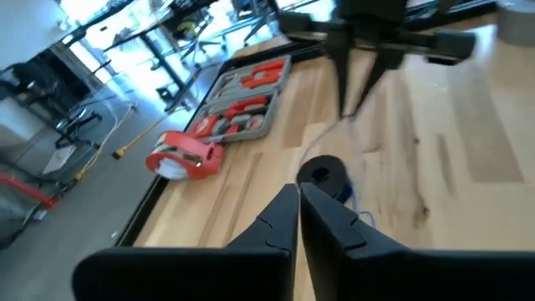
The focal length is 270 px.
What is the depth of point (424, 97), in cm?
40.5
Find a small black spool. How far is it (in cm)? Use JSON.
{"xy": [323, 172], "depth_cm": 36.8}
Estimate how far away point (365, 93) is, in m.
0.292
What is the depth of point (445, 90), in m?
0.397
